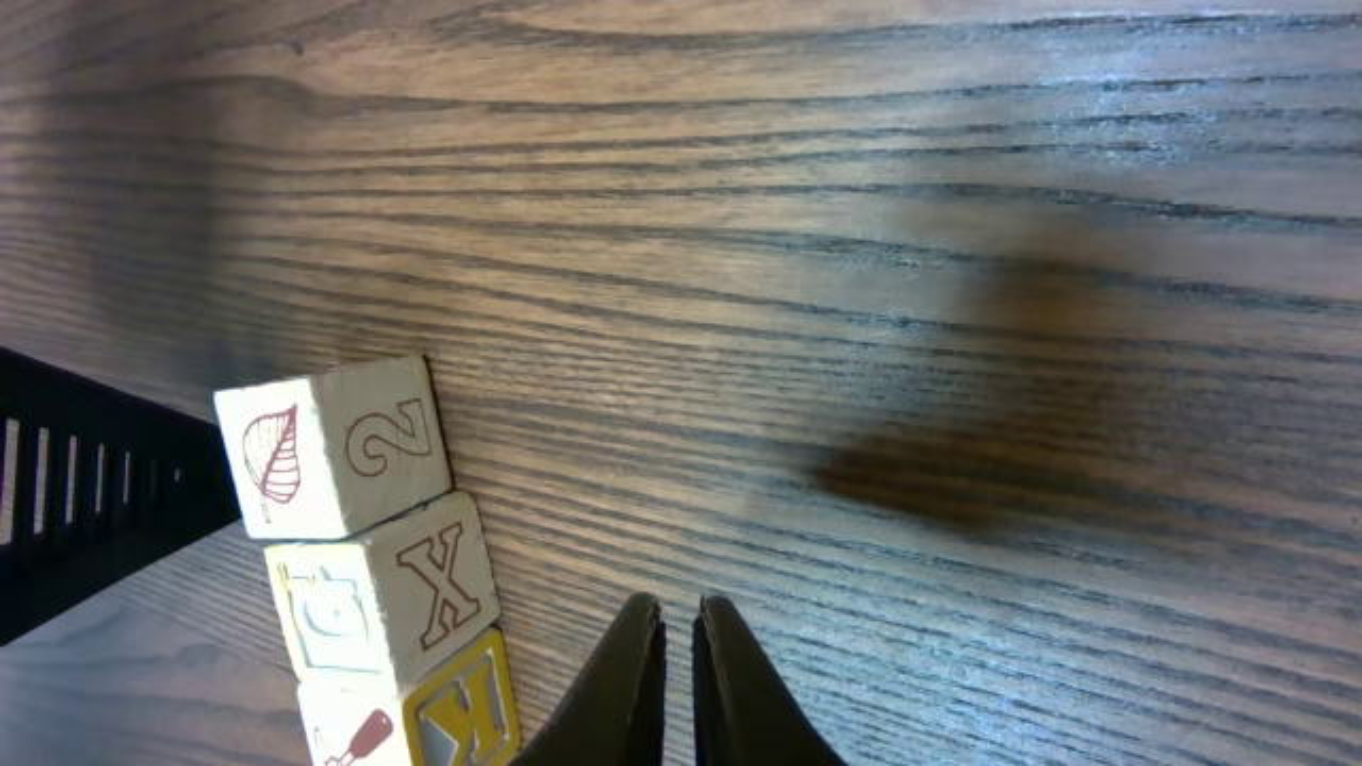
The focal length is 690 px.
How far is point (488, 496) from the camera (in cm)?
14.8
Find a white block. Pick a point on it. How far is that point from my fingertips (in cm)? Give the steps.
Where the fingertips would meet: pixel (673, 633), depth ~ 9.5 cm
White block: pixel (333, 439), depth ~ 12.4 cm
Ahead = object depth - fingertip depth = 12.4 - 9.5 = 2.9 cm
Right of the fingertips ~ -6.1 cm
Down from the fingertips ~ -2.4 cm
Distance = sqrt(ahead**2 + right**2 + down**2) = sqrt(2.9**2 + (-6.1)**2 + (-2.4)**2) = 7.2 cm
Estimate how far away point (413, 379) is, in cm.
14.2
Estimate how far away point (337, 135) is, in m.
0.15
